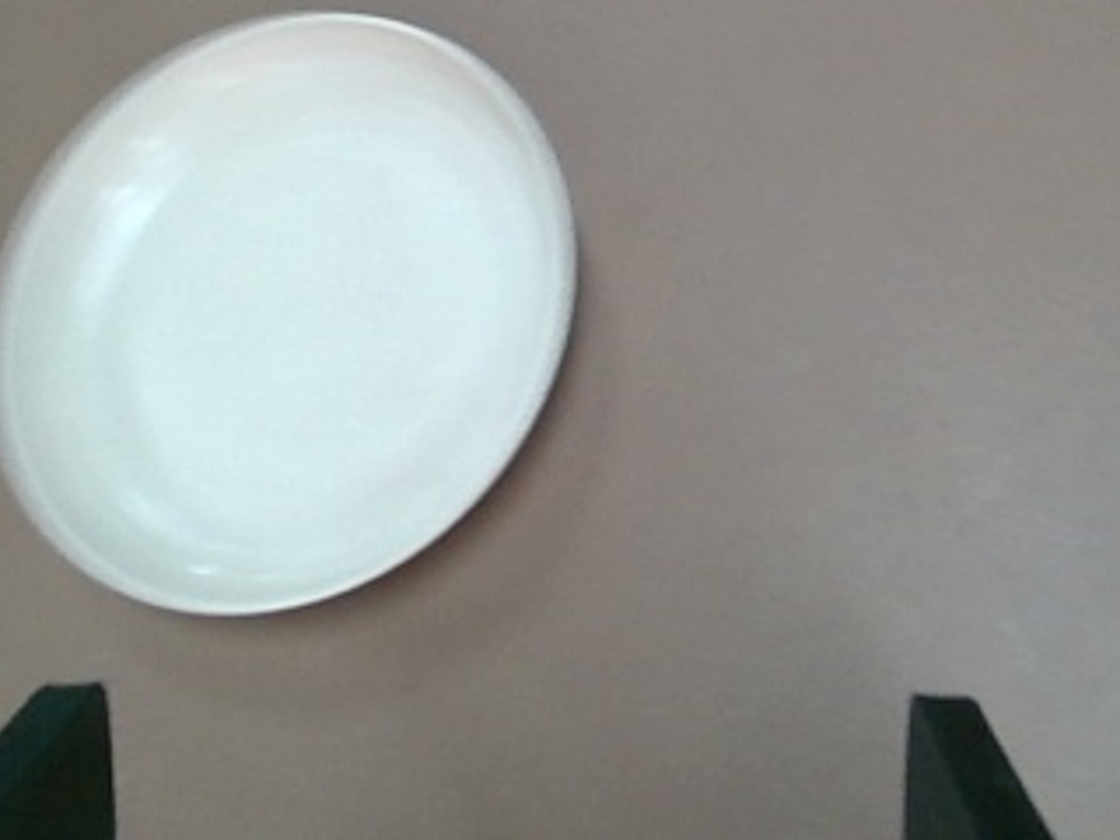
the plate at (278, 313) real width (centimeters): 20.1
